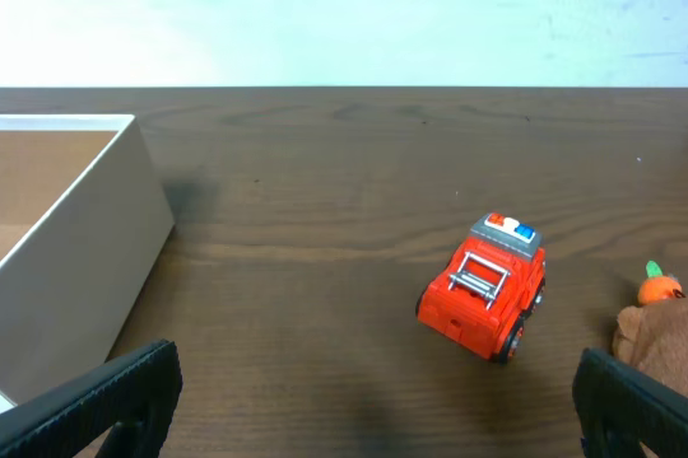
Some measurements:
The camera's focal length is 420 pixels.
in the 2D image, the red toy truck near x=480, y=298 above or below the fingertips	above
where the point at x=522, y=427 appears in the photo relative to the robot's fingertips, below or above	below
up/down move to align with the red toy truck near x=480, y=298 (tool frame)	2.5 inches down
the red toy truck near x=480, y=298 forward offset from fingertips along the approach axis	4.9 inches
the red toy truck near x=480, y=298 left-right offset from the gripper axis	2.4 inches to the right
